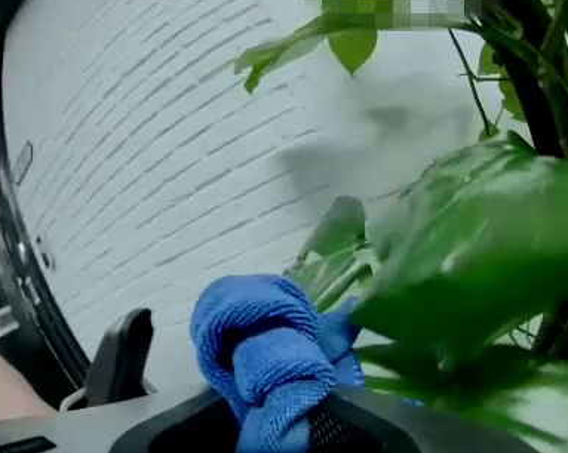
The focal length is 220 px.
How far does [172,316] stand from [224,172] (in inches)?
20.26

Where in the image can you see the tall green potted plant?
[509, 256]

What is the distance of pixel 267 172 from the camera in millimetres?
567

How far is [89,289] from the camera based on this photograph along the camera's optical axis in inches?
29.49

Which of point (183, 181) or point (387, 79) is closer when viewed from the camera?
point (387, 79)

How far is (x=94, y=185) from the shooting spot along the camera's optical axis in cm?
66.7

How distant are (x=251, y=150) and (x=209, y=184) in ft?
0.48

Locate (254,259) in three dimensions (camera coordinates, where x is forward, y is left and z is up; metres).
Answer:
(0.604, 0.081, -0.090)

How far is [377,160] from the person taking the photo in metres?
0.52

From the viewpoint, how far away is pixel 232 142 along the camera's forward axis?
1.877ft

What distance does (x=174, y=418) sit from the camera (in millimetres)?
50

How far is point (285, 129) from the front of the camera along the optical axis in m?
0.55

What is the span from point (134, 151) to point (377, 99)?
27.56 inches

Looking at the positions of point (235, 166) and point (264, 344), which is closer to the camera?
point (264, 344)

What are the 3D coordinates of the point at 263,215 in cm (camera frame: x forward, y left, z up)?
(58.3, 5.3, 2.9)

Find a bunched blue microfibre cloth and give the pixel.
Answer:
(267, 357)

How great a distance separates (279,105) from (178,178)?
1.105 feet

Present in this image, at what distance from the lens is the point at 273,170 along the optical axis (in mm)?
564

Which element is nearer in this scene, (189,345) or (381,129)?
(381,129)
